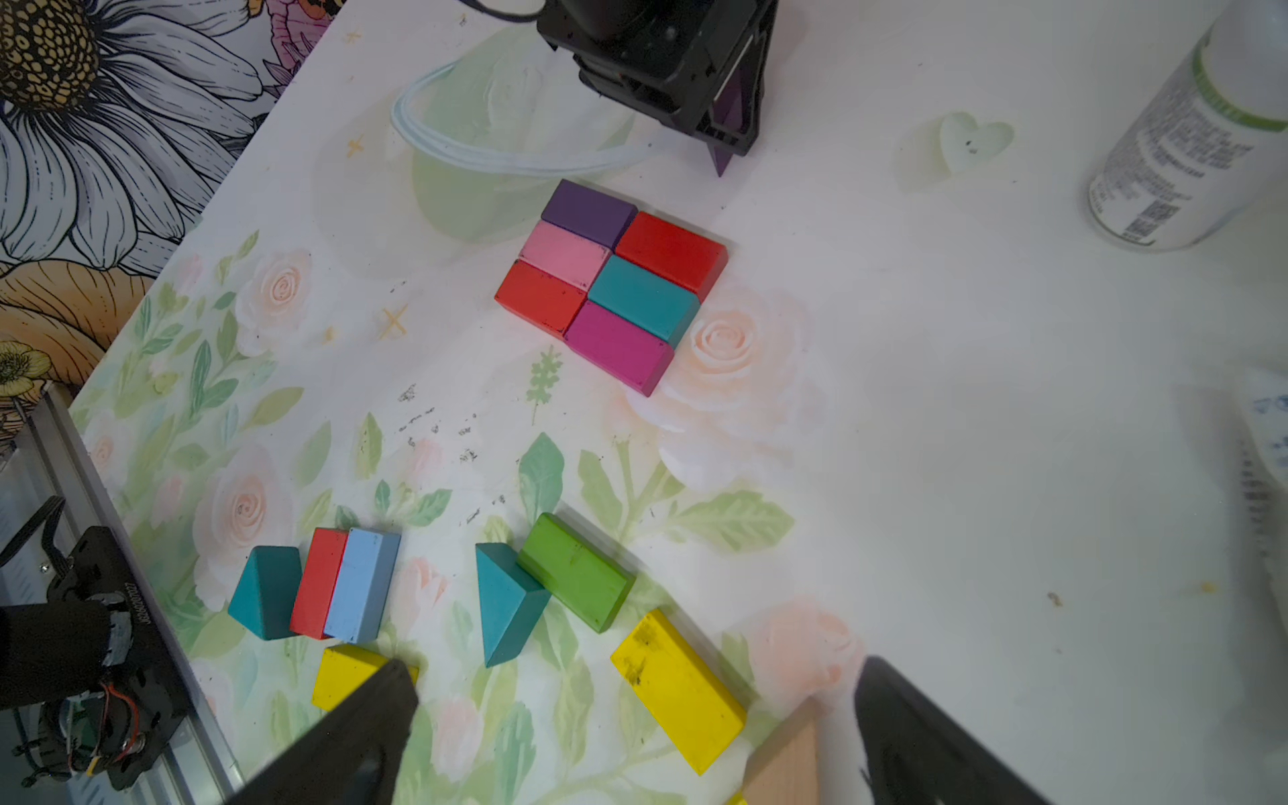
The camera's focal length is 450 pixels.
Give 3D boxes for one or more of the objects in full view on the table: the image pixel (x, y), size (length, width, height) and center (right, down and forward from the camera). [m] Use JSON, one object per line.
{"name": "wooden block", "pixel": [512, 602], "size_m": [0.054, 0.030, 0.030], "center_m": [-0.064, 0.096, 0.233]}
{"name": "light blue block", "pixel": [359, 597], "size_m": [0.059, 0.030, 0.016], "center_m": [-0.172, 0.105, 0.272]}

